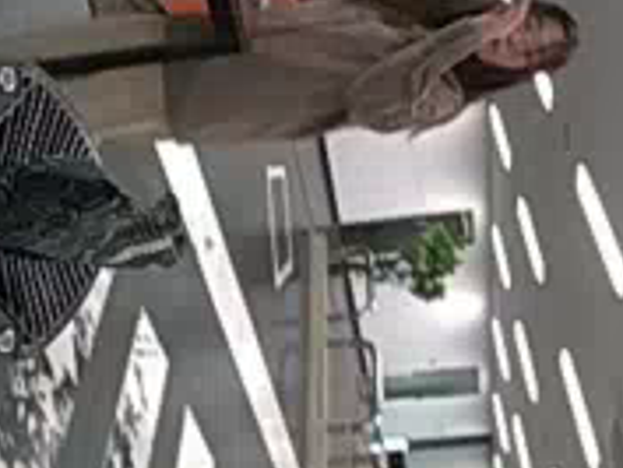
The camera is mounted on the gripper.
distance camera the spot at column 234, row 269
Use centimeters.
525.9 cm
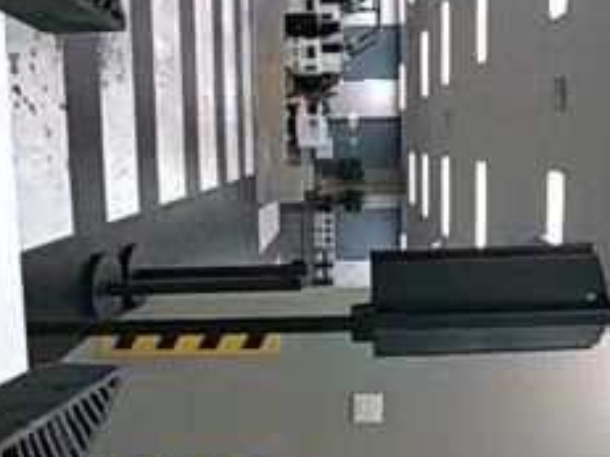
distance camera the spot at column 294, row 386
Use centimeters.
252.6 cm
